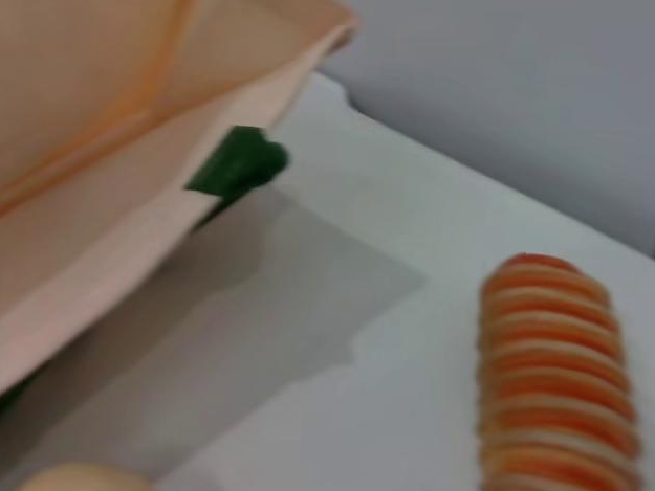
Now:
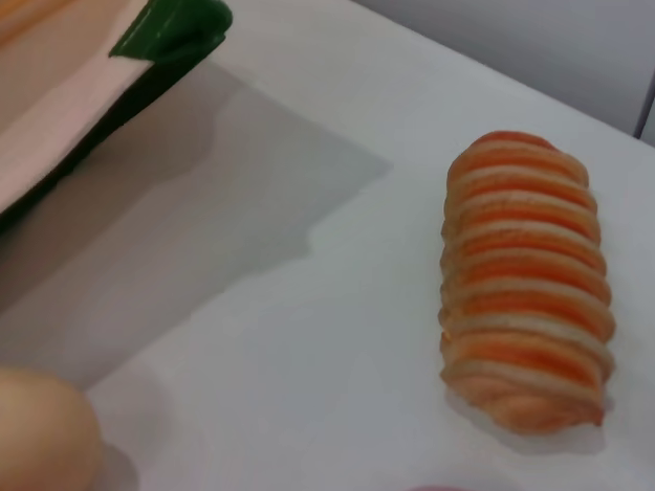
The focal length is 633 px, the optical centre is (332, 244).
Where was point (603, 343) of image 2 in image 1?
[630, 461]
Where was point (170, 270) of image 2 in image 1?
[222, 374]
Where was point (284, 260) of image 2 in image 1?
[327, 367]
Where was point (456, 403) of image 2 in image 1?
out of view
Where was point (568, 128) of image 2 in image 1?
[591, 248]
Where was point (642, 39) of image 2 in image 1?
out of view
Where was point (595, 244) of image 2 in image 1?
[619, 364]
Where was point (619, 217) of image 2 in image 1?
[643, 334]
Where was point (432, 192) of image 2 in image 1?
[465, 305]
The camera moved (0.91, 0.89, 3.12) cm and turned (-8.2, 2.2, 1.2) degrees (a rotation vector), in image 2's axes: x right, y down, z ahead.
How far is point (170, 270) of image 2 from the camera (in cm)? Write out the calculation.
Match in image 1: (222, 374)
Lens distortion: small
With the camera's turn undone = (222, 374) rotated by (8.2, -2.2, -1.2) degrees = (201, 285)
Shift in x = 201 − 170 = 31 px
Pixels from centre = 201 − 332 = -131 px
Depth = (focal length × move right − pixels from centre × move ahead) / shift = (633 × 0.91 − (-131) × 3.12) / 31 = (576.03 − (-408.72)) / 31 = 984.75 / 31 = 31.8 cm
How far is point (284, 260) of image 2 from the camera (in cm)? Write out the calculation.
Match in image 1: (327, 367)
Lens distortion: small
With the camera's turn undone = (327, 367) rotated by (8.2, -2.2, -1.2) degrees = (305, 275)
Shift in x = 305 − 284 = 21 px
Pixels from centre = 305 − 332 = -27 px
Depth = (focal length × move right − pixels from centre × move ahead) / shift = (633 × 0.91 − (-27) × 3.12) / 21 = (576.03 − (-84.24)) / 21 = 660.27 / 21 = 31.4 cm
